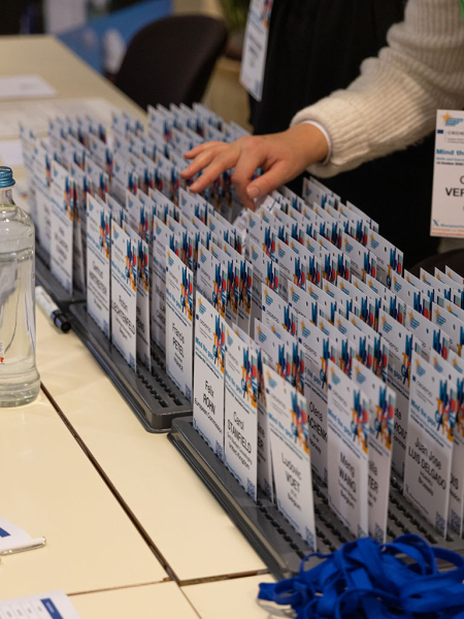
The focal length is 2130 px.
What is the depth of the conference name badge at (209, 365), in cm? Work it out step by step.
Edges: (197, 293), (220, 458)
Real size ≈ 16.7 cm
Size in the image = √((220 - 197)² + (458 - 293)²) = 167 px
Depth = focal length × real size / size in the image = 2130 × 16.7 / 167 = 213.0 cm
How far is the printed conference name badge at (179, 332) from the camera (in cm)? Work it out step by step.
Edges: (169, 250), (190, 397)
Real size ≈ 15.6 cm
Size in the image = √((190 - 169)² + (397 - 250)²) = 148 px
Depth = focal length × real size / size in the image = 2130 × 15.6 / 148 = 224.5 cm
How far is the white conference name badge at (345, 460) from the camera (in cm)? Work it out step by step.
Edges: (347, 376), (347, 527)
Real size ≈ 14.1 cm
Size in the image = 527 - 376 = 151 px
Depth = focal length × real size / size in the image = 2130 × 14.1 / 151 = 198.9 cm
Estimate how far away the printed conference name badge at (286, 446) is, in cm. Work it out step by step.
Edges: (266, 365), (315, 549)
Real size ≈ 18.0 cm
Size in the image = √((315 - 266)² + (549 - 365)²) = 190 px
Depth = focal length × real size / size in the image = 2130 × 18.0 / 190 = 201.8 cm
